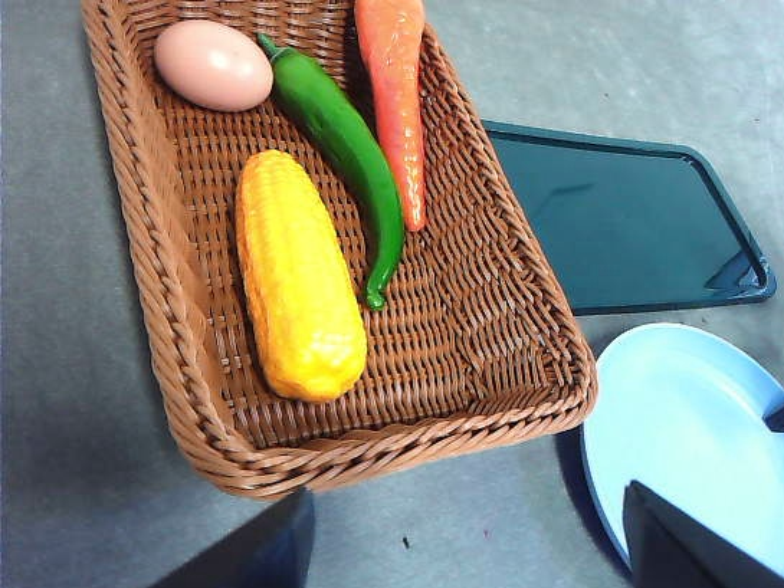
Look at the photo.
Question: With only leftward moves allowed in the camera's view, which of the pinkish egg at (213, 65) or the carrot should be moved to close the gap between them?
Answer: the carrot

Question: In a top-to-bottom list of what's in the photo, would the green pepper at (347, 144) be placed ahead of the corn?
Answer: yes

Question: Judged from the camera's view, is the sentence 'the carrot is not on the gripper's right' true or false?
Answer: true

Question: To make the centring error on the flat black tray at (619, 216) worse, should the camera be rotated left or right?
Answer: left

